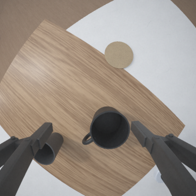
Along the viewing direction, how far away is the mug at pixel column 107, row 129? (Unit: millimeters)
341 millimetres
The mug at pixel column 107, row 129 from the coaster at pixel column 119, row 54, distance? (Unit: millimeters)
222 millimetres
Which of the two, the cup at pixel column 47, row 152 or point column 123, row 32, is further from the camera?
Point column 123, row 32
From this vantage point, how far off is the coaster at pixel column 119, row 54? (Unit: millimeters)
338 millimetres
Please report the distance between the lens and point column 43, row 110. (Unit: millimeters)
348 millimetres
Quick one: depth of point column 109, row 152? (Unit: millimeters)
346 millimetres
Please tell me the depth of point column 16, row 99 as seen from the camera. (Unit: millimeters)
350 millimetres
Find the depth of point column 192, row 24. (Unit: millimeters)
335 millimetres
